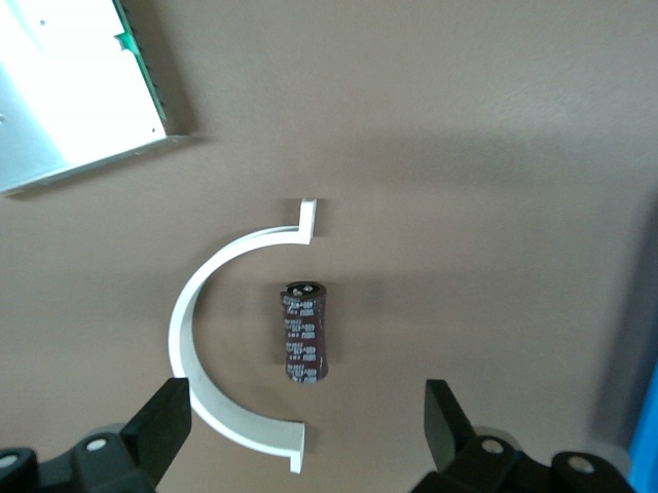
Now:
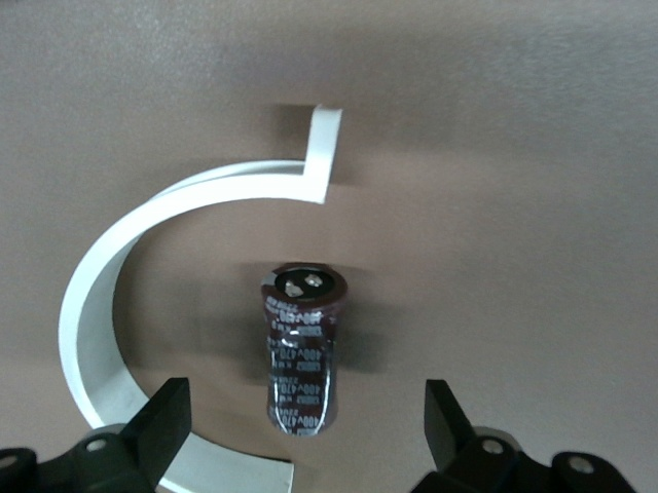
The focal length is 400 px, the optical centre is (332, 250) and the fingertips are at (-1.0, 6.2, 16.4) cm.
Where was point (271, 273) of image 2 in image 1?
[285, 287]
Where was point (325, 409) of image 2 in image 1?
[321, 363]
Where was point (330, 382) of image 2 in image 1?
[321, 345]
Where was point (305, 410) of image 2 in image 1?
[308, 364]
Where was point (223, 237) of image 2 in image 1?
[256, 270]
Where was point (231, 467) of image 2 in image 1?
[263, 425]
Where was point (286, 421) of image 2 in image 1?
[297, 373]
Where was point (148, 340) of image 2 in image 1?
[212, 335]
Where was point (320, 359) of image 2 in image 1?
[314, 330]
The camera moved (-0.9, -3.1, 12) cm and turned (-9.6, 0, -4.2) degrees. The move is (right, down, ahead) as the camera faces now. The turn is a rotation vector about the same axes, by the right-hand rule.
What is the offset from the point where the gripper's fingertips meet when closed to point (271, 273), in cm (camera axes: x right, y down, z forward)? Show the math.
Same point in image 1: (285, 287)
Lens distortion: small
With the camera's turn undone = (285, 287) rotated by (9.6, 0, 4.2) degrees = (285, 216)
Parallax in y = 216 − 273 = -57 px
Pixels from centre = 216 − 250 = -34 px
Depth = (focal length × move down − pixels from centre × move ahead) / parallax = (400 × (-3.1) − (-34) × 12) / (-57) = (-1240 − (-408)) / (-57) = -832 / (-57) = 14.6 cm
Right of the camera = (x − centre x) × depth / focal length = (271 − 332) × 14.6 / 400 = -2.2 cm
Down from the camera = (y − centre y) × depth / focal length = (273 − 250) × 14.6 / 400 = 0.8 cm
Offset = (right, down, depth) − fingertips = (-2.2, 0.8, 14.6) − (-1.0, 6.2, 16.4) = (-1.2, -5.4, -1.8) cm
If I closed now, would that point be between the fingertips? no
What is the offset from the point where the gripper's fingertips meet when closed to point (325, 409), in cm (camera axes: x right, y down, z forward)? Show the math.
Same point in image 1: (321, 363)
Lens distortion: small
With the camera's turn undone = (321, 363) rotated by (9.6, 0, 4.2) degrees = (316, 292)
Parallax in y = 292 − 409 = -117 px
Pixels from centre = 292 − 250 = 42 px
Depth = (focal length × move down − pixels from centre × move ahead) / parallax = (400 × (-3.1) − 42 × 12) / (-117) = (-1240 − 504) / (-117) = -1744 / (-117) = 14.9 cm
Right of the camera = (x − centre x) × depth / focal length = (325 − 332) × 14.9 / 400 = -0.3 cm
Down from the camera = (y − centre y) × depth / focal length = (409 − 250) × 14.9 / 400 = 5.9 cm
Offset = (right, down, depth) − fingertips = (-0.3, 5.9, 14.9) − (-1.0, 6.2, 16.4) = (0.7, -0.3, -1.5) cm
If I closed now, would that point be between the fingertips? yes
